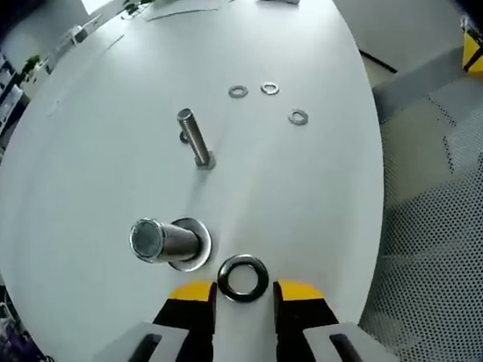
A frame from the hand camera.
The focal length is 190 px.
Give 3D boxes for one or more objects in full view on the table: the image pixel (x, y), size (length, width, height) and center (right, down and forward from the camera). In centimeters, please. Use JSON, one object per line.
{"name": "metal bolt", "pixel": [154, 241], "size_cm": [1.9, 1.7, 6.7], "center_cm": [-3.6, 3.5, 9.6]}
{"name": "metal bolt", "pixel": [204, 159], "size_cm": [1.3, 1.0, 6.1], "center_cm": [-2.9, -2.5, 12.2]}

